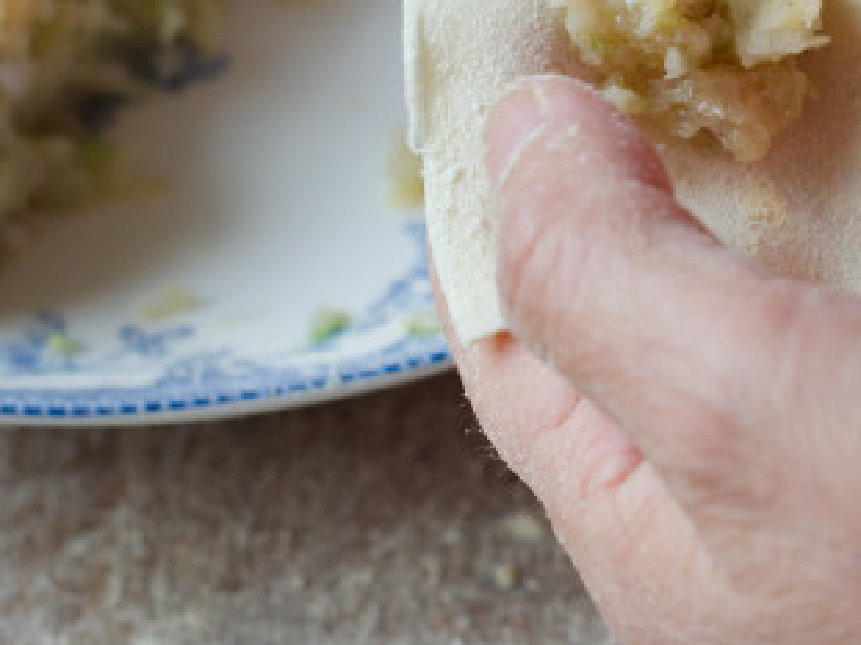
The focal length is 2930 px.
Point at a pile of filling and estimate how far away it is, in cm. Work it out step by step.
Position in the image: (701, 34)
Edge pixels: (555, 9), (823, 45)
Span in pixels = sqrt((823 - 555)**2 + (45 - 9)**2) = 270 px
Physical span ~ 3.5 cm
Distance from the camera = focal length * physical span / span in pixels = 2930 * 3.5 / 270 = 38.0 cm
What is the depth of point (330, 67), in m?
0.516
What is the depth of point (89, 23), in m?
0.502
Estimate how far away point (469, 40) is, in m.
0.374
